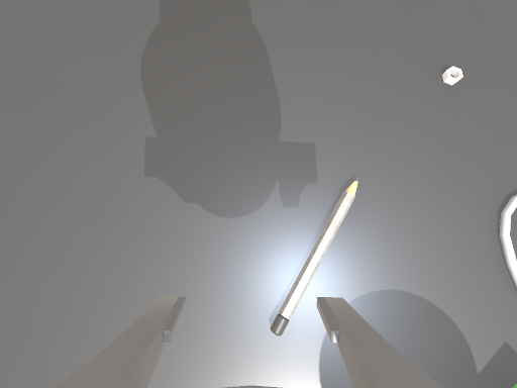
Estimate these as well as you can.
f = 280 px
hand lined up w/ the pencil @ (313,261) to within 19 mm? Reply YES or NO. NO.
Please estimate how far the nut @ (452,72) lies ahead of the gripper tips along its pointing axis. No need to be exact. 100 mm.
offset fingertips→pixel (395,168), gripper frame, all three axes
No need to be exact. Right by 90 mm; up by 44 mm; forward by 79 mm.
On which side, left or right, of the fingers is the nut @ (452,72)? Right.
